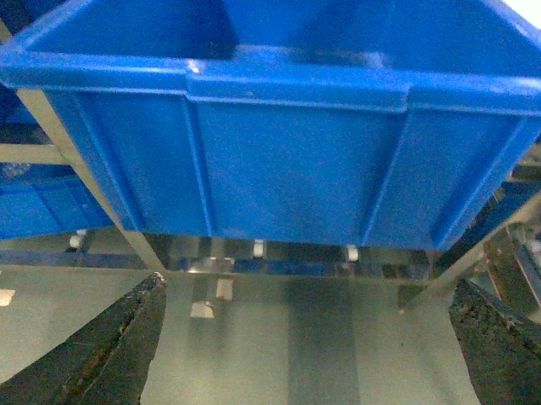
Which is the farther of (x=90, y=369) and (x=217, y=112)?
(x=217, y=112)

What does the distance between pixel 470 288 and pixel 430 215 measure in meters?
0.20

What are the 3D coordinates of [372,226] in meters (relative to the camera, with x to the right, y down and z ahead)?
(0.085, 0.020, 0.283)

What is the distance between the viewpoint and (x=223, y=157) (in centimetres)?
24.2

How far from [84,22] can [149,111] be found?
0.11 meters

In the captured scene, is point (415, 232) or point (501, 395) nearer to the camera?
point (501, 395)

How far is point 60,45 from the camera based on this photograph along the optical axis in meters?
0.24

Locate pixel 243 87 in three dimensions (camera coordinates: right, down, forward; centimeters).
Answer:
(-1.5, -6.3, 18.8)

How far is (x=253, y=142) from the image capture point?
0.23 m

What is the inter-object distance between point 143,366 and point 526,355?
3.52 inches

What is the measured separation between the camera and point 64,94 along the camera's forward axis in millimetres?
214

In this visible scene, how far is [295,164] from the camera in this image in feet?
0.79

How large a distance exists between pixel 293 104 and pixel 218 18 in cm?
50.9

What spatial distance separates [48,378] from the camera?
0.202 ft

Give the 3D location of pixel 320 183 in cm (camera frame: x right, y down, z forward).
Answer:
(3.7, -1.4, 25.3)

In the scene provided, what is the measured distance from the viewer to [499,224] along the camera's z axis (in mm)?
653

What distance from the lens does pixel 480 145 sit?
0.22 metres

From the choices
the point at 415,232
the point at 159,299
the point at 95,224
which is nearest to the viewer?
the point at 159,299

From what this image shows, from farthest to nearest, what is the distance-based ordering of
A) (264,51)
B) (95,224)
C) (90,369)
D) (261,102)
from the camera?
(95,224) → (264,51) → (261,102) → (90,369)

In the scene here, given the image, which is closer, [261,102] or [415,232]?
[261,102]

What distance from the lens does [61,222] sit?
2.633ft

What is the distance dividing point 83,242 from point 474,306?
89.6 cm

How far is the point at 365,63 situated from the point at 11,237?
0.86 meters
